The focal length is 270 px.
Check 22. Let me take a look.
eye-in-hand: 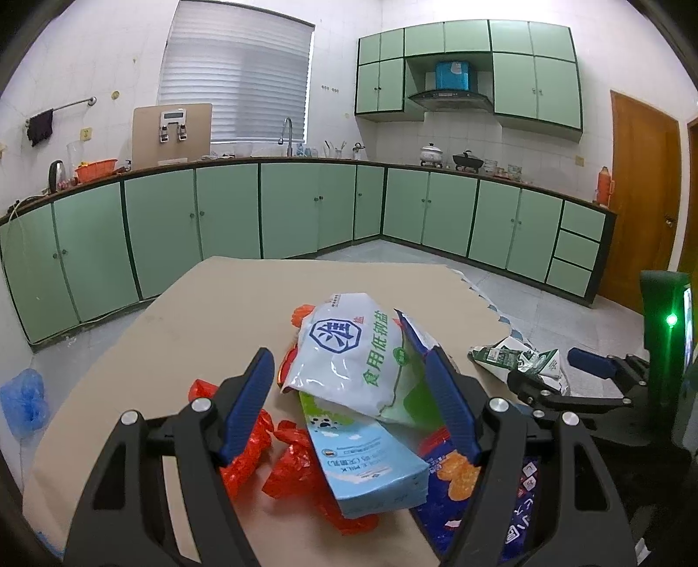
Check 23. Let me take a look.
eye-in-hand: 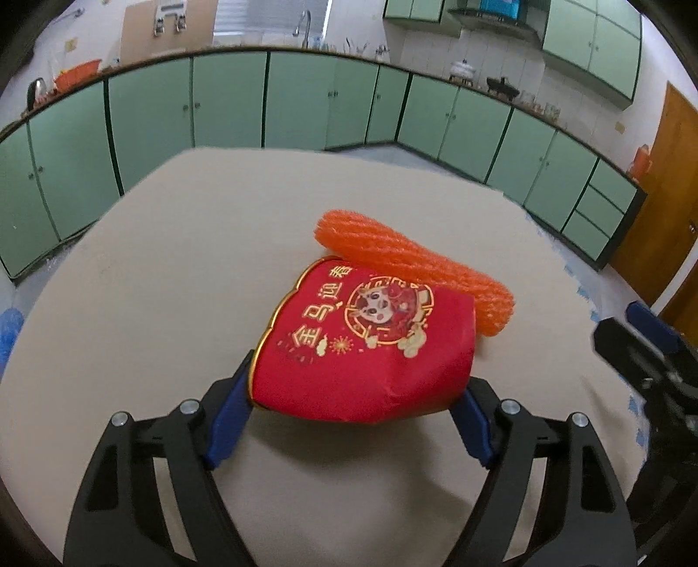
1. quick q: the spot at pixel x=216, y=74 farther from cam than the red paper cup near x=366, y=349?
Yes
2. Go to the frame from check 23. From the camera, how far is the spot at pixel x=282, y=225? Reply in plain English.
It's about 22.0 cm away.
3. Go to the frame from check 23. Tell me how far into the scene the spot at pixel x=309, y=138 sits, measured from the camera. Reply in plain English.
About 159.6 cm.
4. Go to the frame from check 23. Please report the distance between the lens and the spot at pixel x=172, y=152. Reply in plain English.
I'd say 101.0 cm.
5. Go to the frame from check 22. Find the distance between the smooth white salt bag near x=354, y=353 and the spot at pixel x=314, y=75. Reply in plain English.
roughly 284.5 cm
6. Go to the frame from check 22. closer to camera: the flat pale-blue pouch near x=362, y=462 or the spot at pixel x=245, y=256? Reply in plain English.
Looks like the flat pale-blue pouch near x=362, y=462.
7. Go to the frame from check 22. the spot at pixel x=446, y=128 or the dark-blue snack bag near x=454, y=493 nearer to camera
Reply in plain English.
The dark-blue snack bag near x=454, y=493 is closer to the camera.
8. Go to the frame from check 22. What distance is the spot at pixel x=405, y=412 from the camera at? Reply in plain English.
Around 17.2 cm.
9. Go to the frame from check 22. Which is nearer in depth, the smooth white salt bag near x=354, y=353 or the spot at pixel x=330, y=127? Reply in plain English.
Should be the smooth white salt bag near x=354, y=353.
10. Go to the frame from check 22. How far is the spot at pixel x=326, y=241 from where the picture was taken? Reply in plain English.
Roughly 217.6 cm from the viewpoint.
